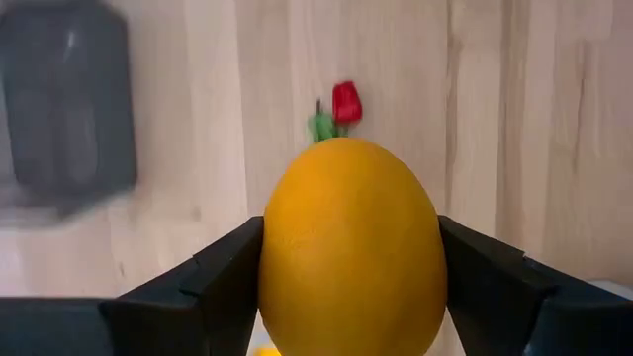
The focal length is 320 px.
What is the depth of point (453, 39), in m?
0.282
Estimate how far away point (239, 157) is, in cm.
30.2
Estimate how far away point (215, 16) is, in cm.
28.6
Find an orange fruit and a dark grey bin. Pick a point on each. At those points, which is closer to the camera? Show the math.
Orange fruit: at (348, 247), depth: about 7.6 cm
Dark grey bin: at (64, 104), depth: about 30.0 cm
Comparison: 7.6 < 30.0
Closer to the camera: orange fruit
